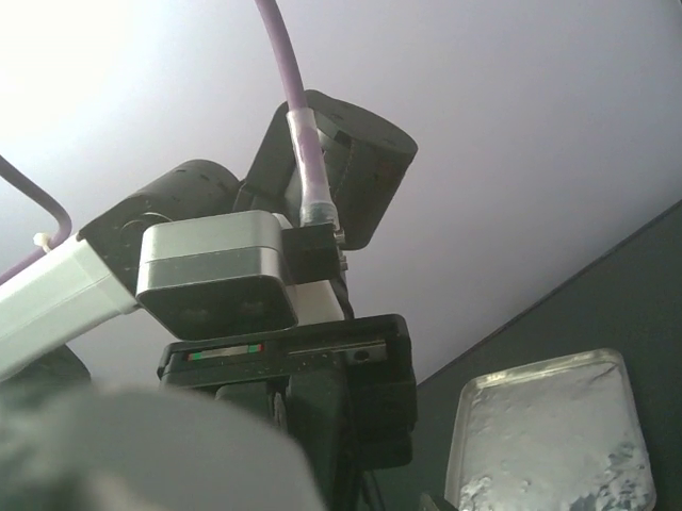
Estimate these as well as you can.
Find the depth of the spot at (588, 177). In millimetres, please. 682
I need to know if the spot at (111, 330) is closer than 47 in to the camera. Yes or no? Yes.
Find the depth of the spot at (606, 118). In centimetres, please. 66.2
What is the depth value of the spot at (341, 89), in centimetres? 60.2
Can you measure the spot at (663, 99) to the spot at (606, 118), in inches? 3.5
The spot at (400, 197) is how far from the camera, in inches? 25.6
